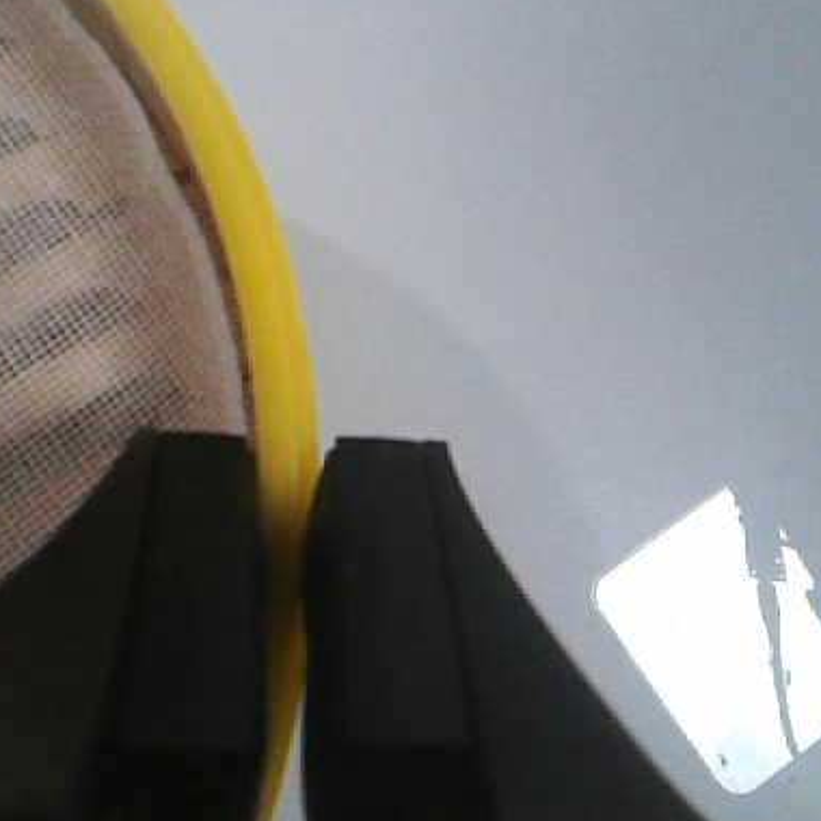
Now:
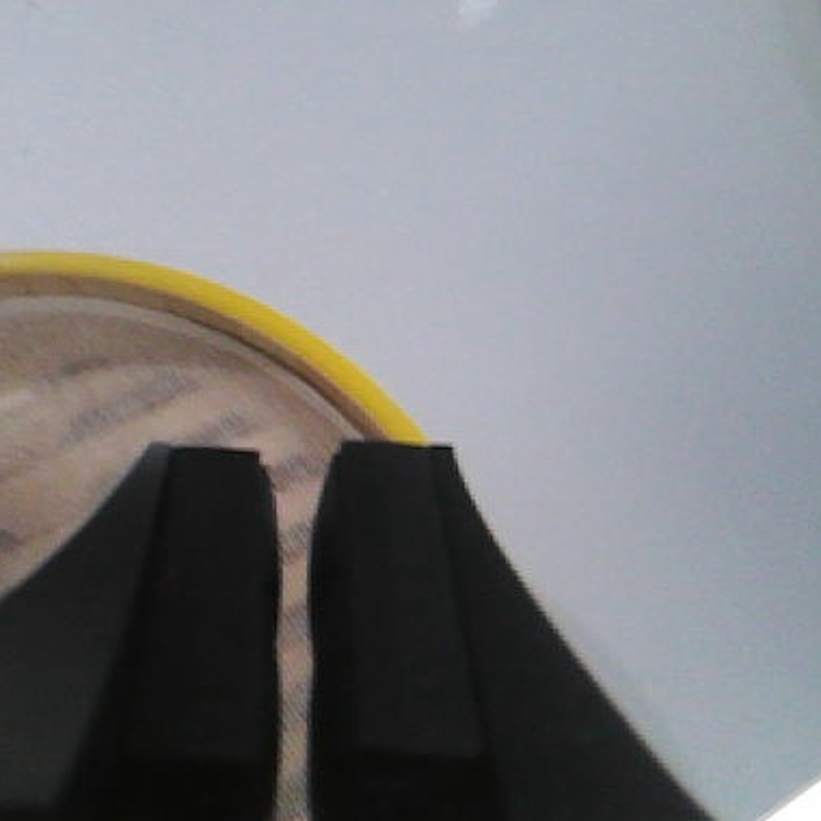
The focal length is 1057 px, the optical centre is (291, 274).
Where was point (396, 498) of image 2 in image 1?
on the gripper
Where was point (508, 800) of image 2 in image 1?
on the gripper
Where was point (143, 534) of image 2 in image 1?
on the gripper
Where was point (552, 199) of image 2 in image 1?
out of view
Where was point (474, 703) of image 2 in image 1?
on the gripper
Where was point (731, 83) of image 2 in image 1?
out of view
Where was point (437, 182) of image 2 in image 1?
out of view
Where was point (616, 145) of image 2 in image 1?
out of view
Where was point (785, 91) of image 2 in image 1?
out of view
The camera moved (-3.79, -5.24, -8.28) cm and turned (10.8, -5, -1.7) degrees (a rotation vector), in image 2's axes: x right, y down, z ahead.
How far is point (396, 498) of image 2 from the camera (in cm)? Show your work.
Match in image 1: it moves with the camera, so can't triangulate
Estimated depth ~ 10.4 cm
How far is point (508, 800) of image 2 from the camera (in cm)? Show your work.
Match in image 1: it moves with the camera, so can't triangulate
Estimated depth ~ 6.8 cm
